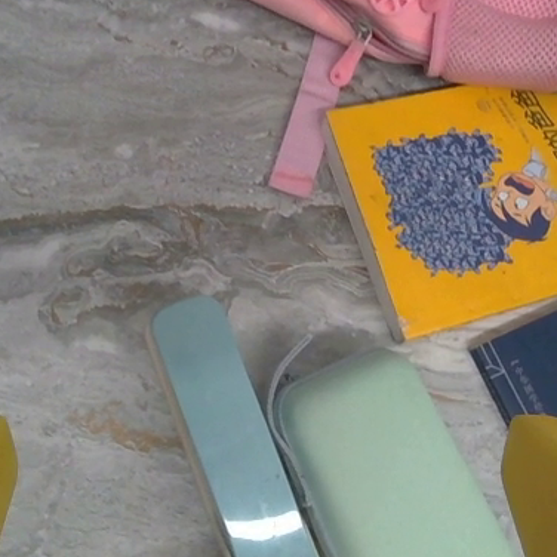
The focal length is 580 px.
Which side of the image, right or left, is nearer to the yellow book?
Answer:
right
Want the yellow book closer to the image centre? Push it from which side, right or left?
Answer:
right
